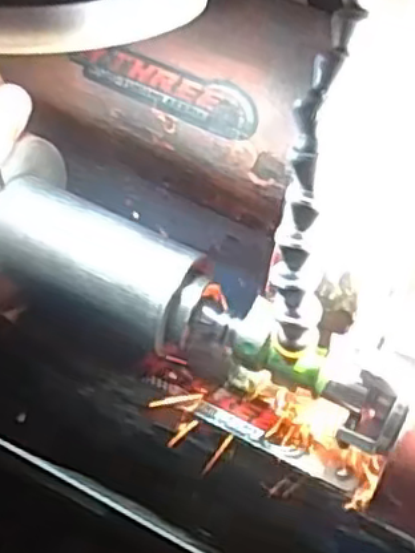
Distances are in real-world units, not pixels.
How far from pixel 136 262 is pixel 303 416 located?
0.10m

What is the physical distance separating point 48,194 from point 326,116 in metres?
0.16

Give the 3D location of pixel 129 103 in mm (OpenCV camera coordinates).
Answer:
(-35, -78, 377)

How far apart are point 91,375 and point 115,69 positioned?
0.14 metres

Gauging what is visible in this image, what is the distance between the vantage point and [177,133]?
37.5 centimetres

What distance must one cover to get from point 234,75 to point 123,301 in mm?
108

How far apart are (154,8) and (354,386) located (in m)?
0.17

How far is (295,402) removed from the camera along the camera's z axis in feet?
1.22

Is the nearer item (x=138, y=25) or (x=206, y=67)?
(x=138, y=25)

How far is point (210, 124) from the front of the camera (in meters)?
0.36

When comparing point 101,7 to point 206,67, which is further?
point 206,67

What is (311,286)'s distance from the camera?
0.874ft

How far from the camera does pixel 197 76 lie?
35.7 centimetres

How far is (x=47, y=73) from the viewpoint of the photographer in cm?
39.1

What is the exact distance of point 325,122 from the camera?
244 mm

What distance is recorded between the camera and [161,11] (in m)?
0.24

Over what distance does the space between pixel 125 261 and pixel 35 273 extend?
4.3 cm

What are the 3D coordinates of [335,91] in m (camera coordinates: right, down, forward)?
(0.039, -0.055, 0.245)

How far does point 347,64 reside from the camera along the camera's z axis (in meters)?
0.24

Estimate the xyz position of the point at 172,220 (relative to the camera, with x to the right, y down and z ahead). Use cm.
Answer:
(-1.9, -3.2, 46.9)
